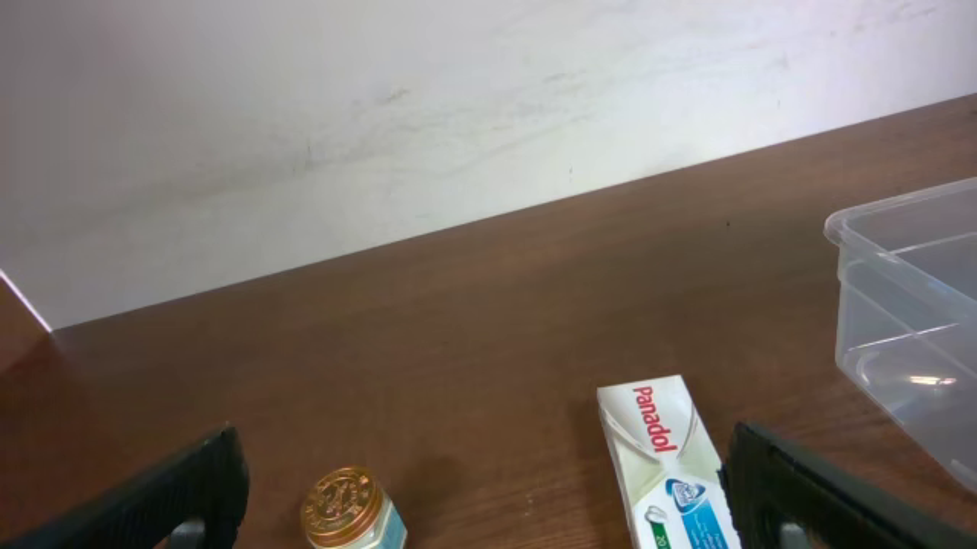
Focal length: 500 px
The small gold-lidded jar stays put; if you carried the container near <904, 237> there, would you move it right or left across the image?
Left.

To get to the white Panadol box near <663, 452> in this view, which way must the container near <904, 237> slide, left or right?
Left.

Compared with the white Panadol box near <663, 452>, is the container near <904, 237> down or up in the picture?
Up.

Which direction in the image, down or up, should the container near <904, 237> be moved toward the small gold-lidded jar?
Down.

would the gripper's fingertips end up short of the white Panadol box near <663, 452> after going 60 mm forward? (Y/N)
Y.

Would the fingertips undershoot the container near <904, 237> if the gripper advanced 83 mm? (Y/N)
Y.

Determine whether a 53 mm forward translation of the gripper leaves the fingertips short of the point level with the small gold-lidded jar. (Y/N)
Y.

